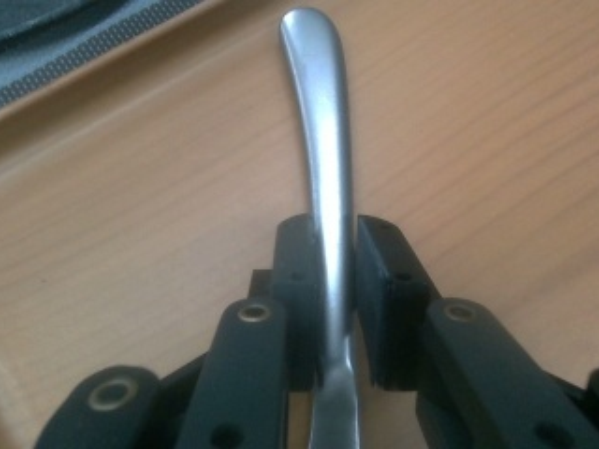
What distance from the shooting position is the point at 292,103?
0.402 feet

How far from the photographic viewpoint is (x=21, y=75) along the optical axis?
0.125m

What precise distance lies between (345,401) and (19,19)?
12.9cm

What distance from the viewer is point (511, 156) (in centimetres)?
12.8

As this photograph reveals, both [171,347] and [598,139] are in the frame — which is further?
[598,139]

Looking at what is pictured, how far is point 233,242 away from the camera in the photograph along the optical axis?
0.115m

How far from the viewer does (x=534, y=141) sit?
0.130m

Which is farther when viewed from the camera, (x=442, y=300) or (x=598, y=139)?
(x=598, y=139)

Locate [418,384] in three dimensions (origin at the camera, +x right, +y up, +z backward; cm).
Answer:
(2.2, -3.0, -7.7)

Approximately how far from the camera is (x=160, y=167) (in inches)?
4.65

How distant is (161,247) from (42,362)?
42 millimetres

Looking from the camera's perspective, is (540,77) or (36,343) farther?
(540,77)

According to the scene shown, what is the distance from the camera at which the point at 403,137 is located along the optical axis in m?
0.127

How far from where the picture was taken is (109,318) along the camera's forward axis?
10.8 centimetres

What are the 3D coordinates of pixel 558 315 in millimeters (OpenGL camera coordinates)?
(75, -26, -118)

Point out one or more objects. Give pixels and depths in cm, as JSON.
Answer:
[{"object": "metal utensil", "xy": [328, 169], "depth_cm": 9.9}]

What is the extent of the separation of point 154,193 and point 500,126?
0.360 feet

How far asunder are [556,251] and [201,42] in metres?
0.126
